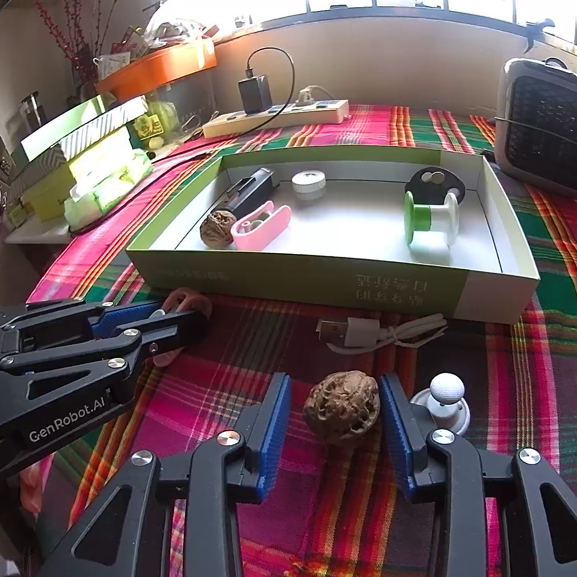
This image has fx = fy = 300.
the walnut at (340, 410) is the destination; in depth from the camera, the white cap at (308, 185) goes closer
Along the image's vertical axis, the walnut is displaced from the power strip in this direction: down.
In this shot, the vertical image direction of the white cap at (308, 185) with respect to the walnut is up.
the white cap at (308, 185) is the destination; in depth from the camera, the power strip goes closer
